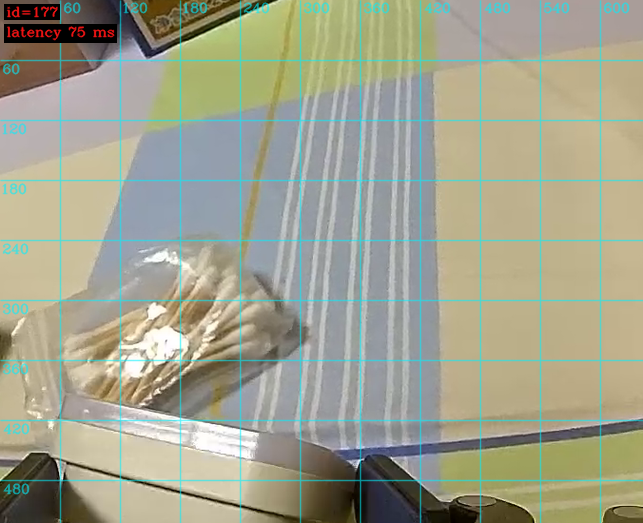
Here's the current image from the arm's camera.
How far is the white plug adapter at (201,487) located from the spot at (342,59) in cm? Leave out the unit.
25.8
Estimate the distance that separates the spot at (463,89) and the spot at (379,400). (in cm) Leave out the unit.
14.5
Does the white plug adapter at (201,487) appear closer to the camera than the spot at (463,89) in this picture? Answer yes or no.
yes
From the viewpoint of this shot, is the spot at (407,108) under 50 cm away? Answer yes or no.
yes
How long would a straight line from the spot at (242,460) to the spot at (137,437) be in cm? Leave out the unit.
2.0
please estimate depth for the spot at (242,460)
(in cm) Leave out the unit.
11.8
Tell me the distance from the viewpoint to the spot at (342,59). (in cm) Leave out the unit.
33.4
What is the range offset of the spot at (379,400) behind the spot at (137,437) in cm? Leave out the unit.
9.8
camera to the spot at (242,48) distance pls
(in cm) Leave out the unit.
36.6
